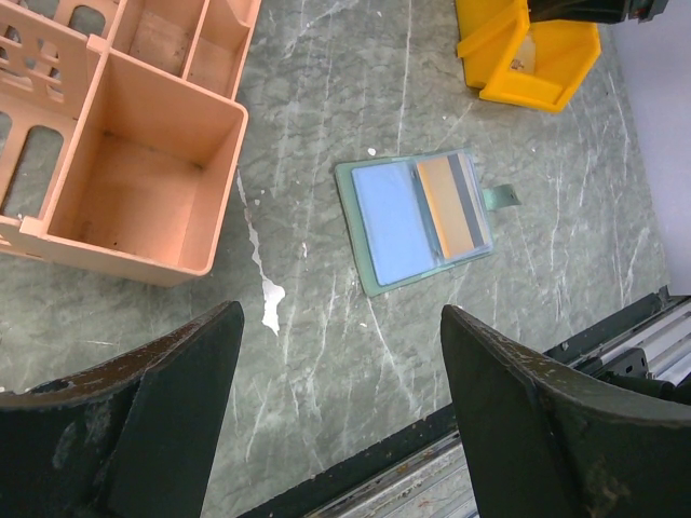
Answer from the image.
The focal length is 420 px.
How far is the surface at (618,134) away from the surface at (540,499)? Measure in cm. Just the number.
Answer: 63.8
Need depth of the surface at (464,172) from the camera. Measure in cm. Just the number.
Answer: 38.0
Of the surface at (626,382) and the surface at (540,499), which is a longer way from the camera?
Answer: surface at (626,382)
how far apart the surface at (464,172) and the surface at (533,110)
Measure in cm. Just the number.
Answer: 16.9
